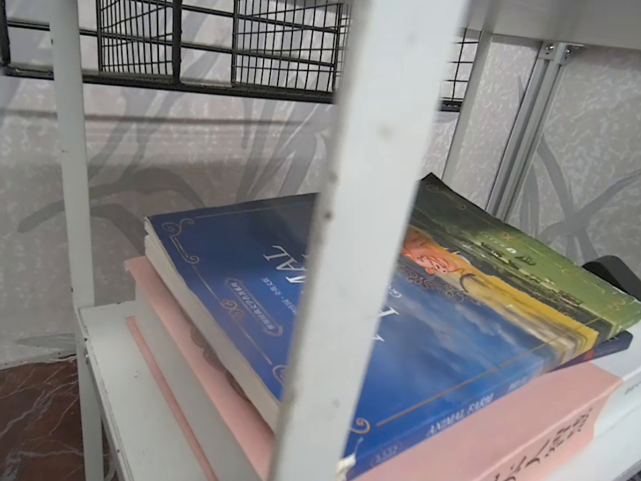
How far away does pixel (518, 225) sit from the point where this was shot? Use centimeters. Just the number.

86.3

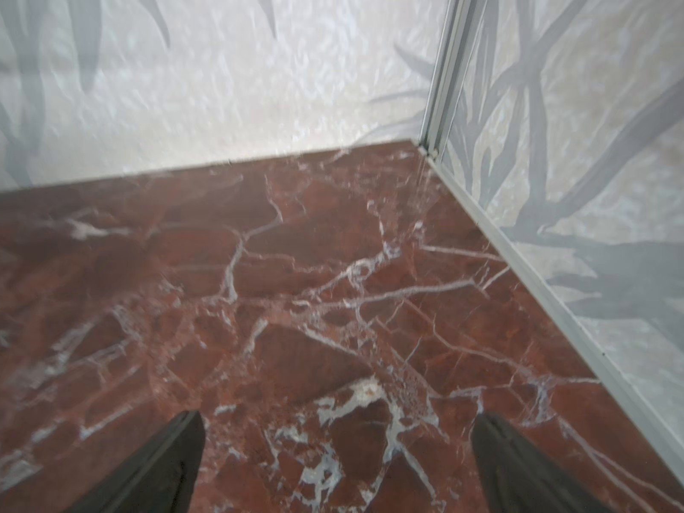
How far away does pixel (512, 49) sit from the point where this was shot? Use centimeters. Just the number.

33.8

